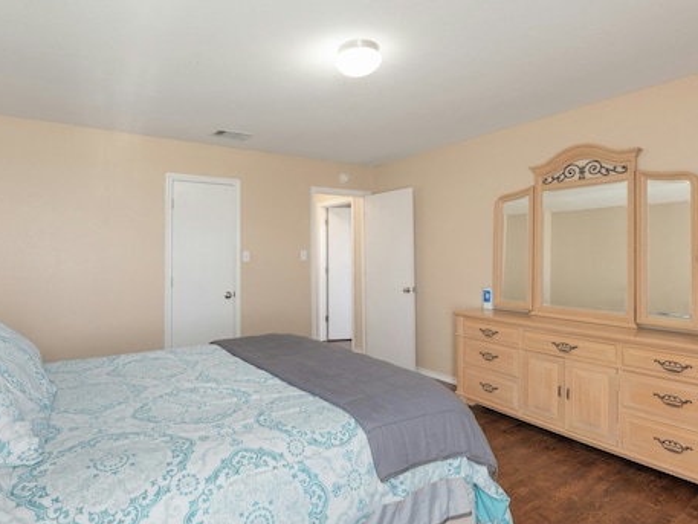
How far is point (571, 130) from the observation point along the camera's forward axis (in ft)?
10.9

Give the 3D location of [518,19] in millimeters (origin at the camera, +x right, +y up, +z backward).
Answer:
(796, 1164, -2061)

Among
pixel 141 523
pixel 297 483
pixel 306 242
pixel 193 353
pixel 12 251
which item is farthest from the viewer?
pixel 306 242

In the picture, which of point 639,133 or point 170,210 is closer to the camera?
point 639,133

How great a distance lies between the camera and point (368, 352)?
503 centimetres

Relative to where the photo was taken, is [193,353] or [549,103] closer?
[193,353]

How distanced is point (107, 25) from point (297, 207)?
2700 millimetres

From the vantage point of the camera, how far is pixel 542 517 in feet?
6.91

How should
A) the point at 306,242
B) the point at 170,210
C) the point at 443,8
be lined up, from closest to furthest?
the point at 443,8, the point at 170,210, the point at 306,242

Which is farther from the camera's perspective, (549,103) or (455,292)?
(455,292)

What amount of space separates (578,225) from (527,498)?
1971mm

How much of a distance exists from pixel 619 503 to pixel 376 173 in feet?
12.7

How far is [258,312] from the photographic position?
4.21 meters

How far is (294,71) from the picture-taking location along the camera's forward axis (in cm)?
247

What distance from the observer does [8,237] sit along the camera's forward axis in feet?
9.70

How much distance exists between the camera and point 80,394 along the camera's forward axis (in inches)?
64.4

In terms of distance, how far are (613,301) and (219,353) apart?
2710mm

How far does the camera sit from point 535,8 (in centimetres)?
198

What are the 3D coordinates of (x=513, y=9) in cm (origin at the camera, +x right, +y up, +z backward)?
(75, 116, -198)

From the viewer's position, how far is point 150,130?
3.42 metres

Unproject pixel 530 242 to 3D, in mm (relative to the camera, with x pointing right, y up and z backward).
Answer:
(1465, 161, -3528)

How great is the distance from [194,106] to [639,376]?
3.40 meters

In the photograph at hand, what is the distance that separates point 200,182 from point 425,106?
7.17 feet
